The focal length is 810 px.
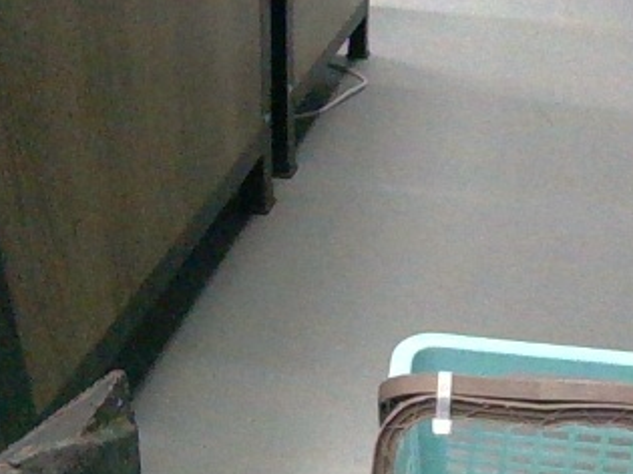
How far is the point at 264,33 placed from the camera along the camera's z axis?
3.702 ft

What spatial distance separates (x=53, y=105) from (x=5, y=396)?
0.745 feet

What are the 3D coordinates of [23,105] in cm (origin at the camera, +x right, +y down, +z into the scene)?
(-21.4, -9.7, 60.9)

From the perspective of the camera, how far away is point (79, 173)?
2.292 ft

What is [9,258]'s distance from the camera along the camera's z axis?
2.026 feet

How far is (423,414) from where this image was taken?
502 mm

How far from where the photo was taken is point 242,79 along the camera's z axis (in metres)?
1.067

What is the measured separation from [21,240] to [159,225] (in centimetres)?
24.9

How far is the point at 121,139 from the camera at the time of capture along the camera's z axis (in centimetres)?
76.5

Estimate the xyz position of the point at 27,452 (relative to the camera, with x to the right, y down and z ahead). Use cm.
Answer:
(-2.8, 2.1, 8.2)

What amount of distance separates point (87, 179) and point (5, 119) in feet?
0.431

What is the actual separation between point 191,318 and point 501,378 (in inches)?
22.41

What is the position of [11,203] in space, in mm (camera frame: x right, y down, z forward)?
(-222, -24, 609)

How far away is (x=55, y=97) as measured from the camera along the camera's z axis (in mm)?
649

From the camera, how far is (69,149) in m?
0.680

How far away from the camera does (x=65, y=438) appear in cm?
8.6
